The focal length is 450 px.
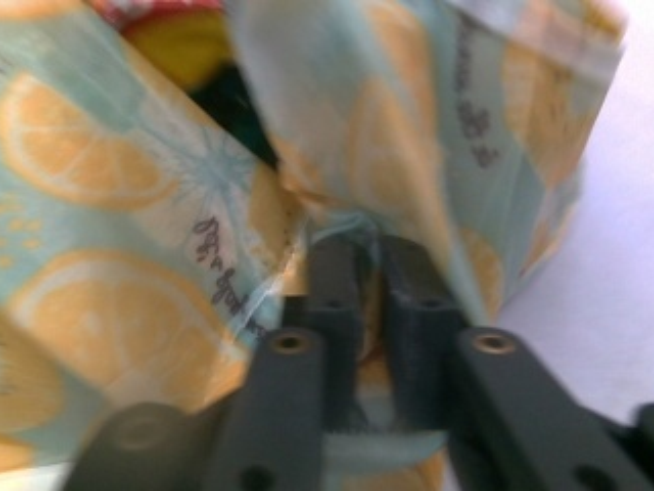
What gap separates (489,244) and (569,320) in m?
0.038

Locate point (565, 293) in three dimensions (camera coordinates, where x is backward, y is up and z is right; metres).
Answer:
(-0.129, -0.014, 0.069)

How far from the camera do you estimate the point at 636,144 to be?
6.09 inches

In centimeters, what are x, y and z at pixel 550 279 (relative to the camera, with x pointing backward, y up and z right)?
(-12.3, -0.9, 6.2)

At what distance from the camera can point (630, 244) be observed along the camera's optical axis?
0.135 metres

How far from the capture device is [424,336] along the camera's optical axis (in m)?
0.076

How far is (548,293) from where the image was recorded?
0.124 m

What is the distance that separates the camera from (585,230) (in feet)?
0.452

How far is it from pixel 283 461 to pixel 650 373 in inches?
4.43

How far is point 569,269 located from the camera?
0.129 m

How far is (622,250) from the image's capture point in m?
0.134

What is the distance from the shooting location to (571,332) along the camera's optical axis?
0.406ft

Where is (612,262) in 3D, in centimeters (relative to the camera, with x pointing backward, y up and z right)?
(-13.3, -0.5, 8.5)

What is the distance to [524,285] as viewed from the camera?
0.390ft
